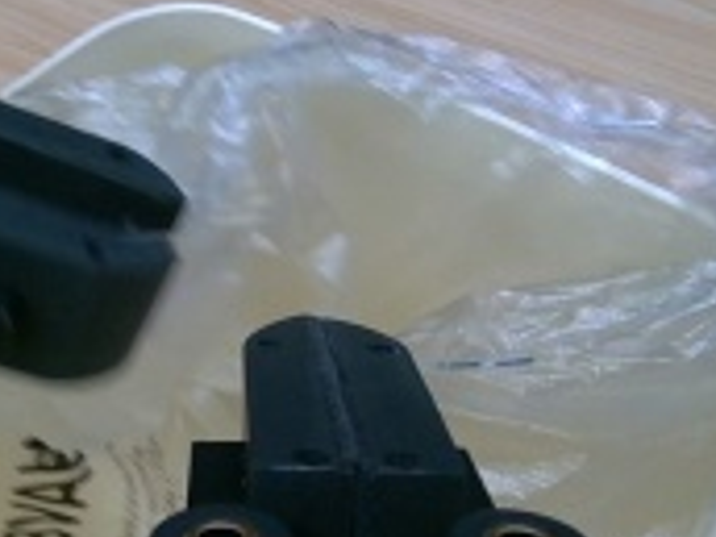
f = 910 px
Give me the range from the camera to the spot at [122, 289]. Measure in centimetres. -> 10.1 centimetres from the camera.
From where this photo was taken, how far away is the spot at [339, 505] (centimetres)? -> 7.6 centimetres from the camera.
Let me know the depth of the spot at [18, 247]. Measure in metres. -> 0.093 metres or so.
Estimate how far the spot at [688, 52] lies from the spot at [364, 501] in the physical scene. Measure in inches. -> approx 14.2 inches
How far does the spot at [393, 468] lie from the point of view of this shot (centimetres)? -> Somewhere near 7.8 centimetres.
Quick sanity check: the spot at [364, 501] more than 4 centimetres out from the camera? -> Yes.
